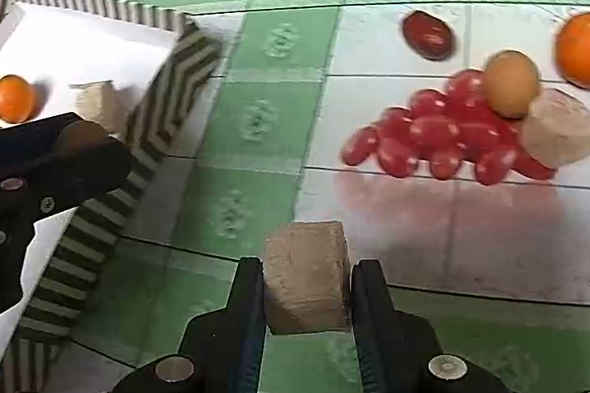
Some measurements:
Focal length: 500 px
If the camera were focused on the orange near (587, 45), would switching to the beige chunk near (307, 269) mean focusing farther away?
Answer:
no
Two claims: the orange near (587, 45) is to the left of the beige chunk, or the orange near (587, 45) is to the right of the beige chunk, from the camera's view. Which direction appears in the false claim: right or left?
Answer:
left
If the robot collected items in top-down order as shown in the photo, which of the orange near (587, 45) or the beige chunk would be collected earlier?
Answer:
the orange
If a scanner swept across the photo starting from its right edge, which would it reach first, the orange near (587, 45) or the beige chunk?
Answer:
the orange
